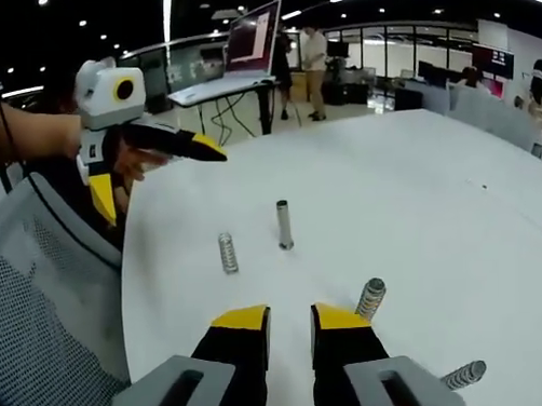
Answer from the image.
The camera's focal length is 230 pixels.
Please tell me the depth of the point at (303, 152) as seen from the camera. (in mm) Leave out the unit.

476

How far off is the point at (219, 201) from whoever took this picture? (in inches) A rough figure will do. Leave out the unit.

14

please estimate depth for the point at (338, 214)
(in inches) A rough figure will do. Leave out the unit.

11

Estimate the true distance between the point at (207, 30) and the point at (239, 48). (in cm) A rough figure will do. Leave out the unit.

507

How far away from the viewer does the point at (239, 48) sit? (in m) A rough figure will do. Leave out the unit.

0.66

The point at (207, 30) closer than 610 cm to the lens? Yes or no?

yes

